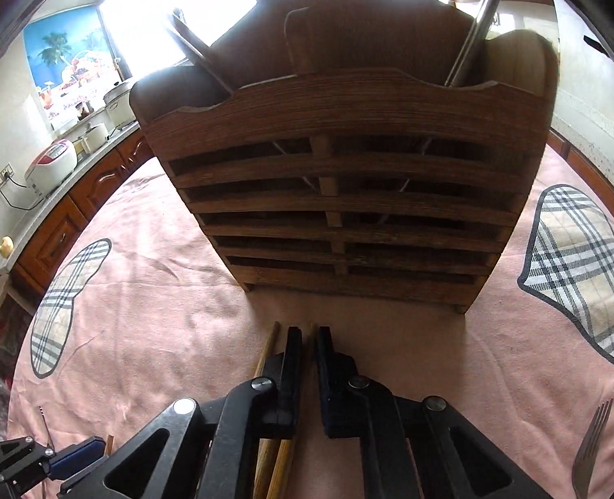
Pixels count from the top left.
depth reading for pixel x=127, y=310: 15.7cm.
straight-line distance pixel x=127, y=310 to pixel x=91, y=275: 12.1cm.
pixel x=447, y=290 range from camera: 10.3cm.
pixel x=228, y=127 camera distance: 7.1cm.
